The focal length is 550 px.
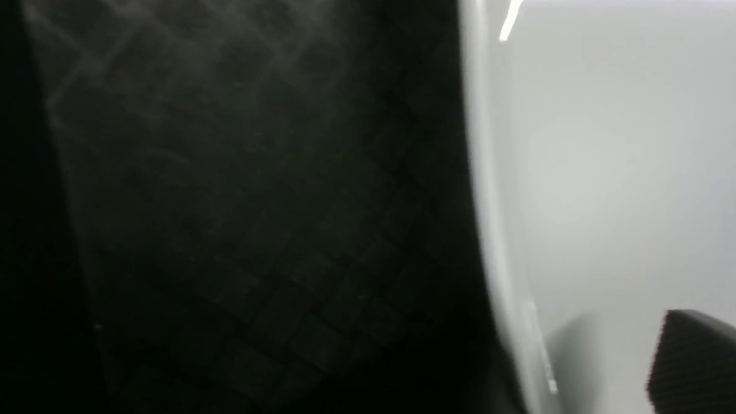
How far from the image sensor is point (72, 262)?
2.86 inches

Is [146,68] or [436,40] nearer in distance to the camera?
[146,68]

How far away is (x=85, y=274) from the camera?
7.4cm

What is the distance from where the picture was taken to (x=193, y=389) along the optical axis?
0.271 feet

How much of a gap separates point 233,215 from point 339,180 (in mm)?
18

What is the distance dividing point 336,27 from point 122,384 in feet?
0.201

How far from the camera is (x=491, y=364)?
9.6 centimetres

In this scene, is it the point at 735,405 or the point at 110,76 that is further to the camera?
the point at 735,405

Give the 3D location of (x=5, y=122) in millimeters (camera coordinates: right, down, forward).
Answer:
(-44, -10, 67)

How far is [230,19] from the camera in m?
0.079

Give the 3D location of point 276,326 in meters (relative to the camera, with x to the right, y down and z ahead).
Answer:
(-0.015, 0.019, 0.088)

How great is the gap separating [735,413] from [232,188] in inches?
3.74

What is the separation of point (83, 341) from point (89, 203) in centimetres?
1.9

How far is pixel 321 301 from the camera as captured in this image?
0.091m

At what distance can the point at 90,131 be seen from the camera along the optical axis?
0.072 metres

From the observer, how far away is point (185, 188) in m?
0.079

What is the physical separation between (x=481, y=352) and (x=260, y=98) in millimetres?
58

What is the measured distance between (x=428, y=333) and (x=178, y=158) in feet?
0.179

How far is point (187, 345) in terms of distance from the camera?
0.082 metres

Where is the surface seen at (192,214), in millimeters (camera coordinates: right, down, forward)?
(-25, 1, 80)

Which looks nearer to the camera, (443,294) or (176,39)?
(176,39)
